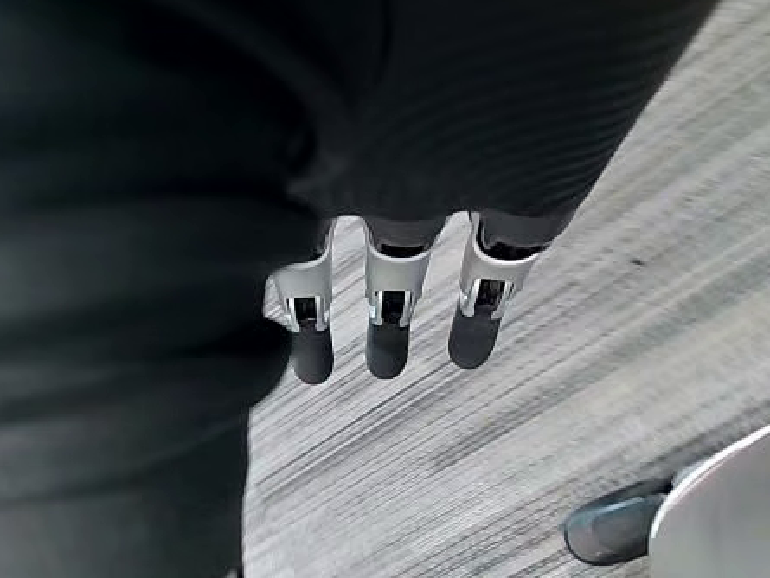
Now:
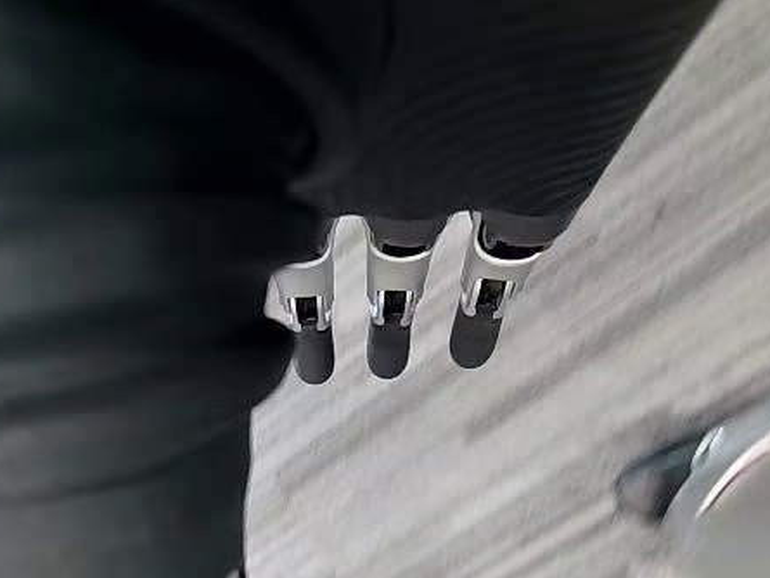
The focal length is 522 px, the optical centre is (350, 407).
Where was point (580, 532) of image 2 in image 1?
[531, 568]
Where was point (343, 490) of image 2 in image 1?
[314, 507]
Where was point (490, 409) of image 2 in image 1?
[456, 441]
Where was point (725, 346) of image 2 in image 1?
[684, 400]
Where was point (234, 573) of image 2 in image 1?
on the gripper
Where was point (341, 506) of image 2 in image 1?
[311, 522]
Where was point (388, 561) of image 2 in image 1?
out of view
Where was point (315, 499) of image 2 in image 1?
[288, 513]
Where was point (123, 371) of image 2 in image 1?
on the gripper
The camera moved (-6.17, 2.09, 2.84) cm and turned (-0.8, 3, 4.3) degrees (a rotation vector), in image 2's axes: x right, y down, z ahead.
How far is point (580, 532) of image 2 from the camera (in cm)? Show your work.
In image 1: (531, 568)
Lens distortion: small
With the camera's turn undone = (531, 568) rotated by (0.8, -3, -4.3) degrees = (511, 545)
Shift in x = 511 - 580 = -69 px
Pixels from centre = 511 - 350 = 161 px
Depth = (focal length * move right - pixels from centre * move ahead) / shift = (522 * (-6.17) - 161 * 2.84) / (-69) = (-3220.74 - 457.24) / (-69) = -3677.98 / (-69) = 53.3 cm
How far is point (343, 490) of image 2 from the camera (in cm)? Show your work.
In image 1: (314, 507)
Lens distortion: small
With the camera's turn undone = (314, 507) rotated by (0.8, -3, -4.3) degrees = (294, 503)
Shift in x = 294 - 343 = -49 px
Pixels from centre = 294 - 350 = -56 px
Depth = (focal length * move right - pixels from centre * move ahead) / shift = (522 * (-6.17) - (-56) * 2.84) / (-49) = (-3220.74 - (-159.04)) / (-49) = -3061.7 / (-49) = 62.5 cm
